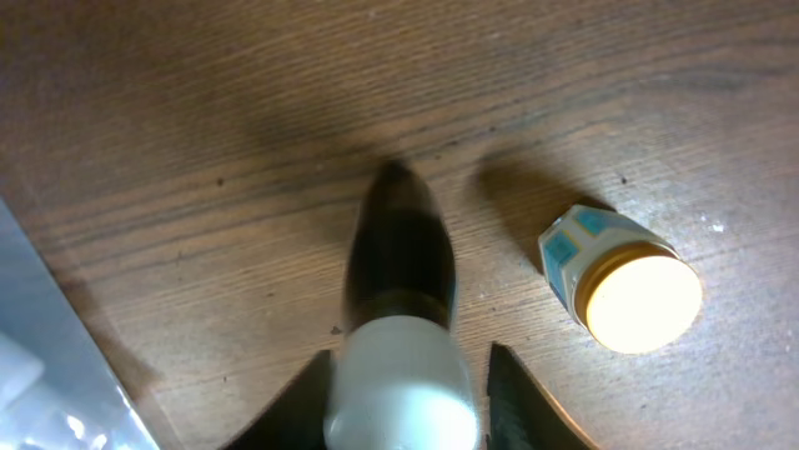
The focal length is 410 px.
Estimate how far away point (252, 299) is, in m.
0.194
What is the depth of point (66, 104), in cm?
16.2
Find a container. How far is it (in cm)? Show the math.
Position in the image: (622, 281)
Edges: (575, 320), (658, 237)
Span in pixels = √((658 - 575)² + (320 - 237)²) = 117 px
True span ≈ 4.1 cm
Distance from the camera = focal length · true span / span in pixels = 410 · 4.1 / 117 = 14.4 cm
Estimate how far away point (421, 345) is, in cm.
7.9
